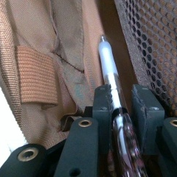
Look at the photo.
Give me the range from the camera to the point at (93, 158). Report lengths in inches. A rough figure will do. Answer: 2
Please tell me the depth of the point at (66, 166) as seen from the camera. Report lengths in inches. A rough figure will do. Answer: 2
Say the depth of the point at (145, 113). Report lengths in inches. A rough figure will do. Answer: 3
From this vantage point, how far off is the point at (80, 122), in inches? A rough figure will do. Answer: 3
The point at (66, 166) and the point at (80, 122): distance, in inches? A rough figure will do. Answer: 1
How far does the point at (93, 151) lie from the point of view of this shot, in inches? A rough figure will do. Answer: 2
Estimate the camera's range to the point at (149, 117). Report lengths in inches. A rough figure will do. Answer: 3
